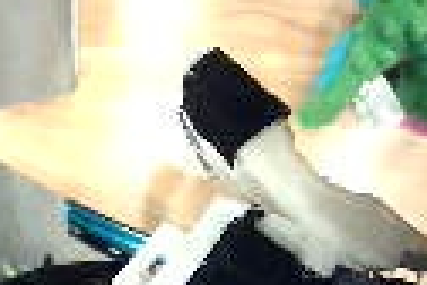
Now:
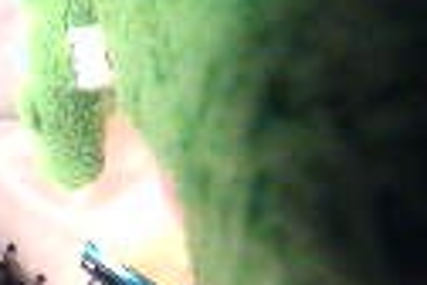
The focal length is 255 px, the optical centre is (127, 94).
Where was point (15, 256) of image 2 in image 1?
[52, 264]
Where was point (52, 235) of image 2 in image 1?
hidden
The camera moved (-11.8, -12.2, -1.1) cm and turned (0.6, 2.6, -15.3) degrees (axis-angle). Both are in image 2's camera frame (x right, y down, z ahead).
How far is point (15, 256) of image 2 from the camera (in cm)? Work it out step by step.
In image 1: (52, 264)
Lens distortion: too large to triangulate
Depth by eye ≈ 191.2 cm
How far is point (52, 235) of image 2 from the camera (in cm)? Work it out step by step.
In image 1: hidden, so can't triangulate
Depth by eye ≈ 162.8 cm
